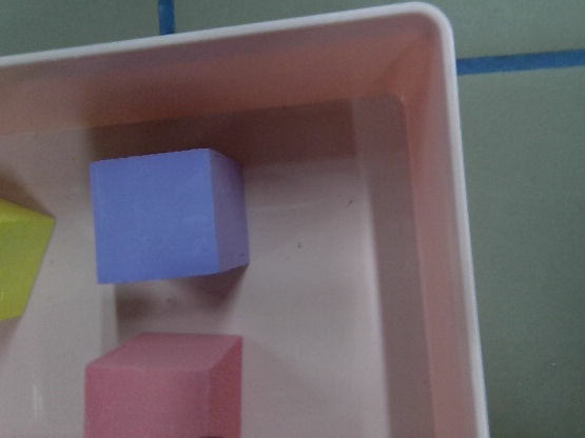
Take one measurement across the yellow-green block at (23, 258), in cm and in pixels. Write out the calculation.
Actual span ~ 6.6 cm
Edge pixels: (23, 207), (23, 313)
Span in the image = 313 - 207 = 106 px
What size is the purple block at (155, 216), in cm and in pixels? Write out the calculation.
Actual span ~ 7.8 cm
Edge pixels: (95, 222), (243, 208)
Span in the image = sqrt((243 - 95)**2 + (222 - 208)**2) = 149 px
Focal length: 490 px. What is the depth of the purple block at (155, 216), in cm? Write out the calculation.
Depth = focal length * actual span / span in the image = 490 * 7.8 / 149 = 25.7 cm
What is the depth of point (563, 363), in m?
0.279
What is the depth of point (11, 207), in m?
0.290
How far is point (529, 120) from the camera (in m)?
0.286
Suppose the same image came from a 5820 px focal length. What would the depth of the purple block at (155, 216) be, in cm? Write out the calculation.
Depth = focal length * actual span / span in the image = 5820 * 7.8 / 149 = 304.7 cm
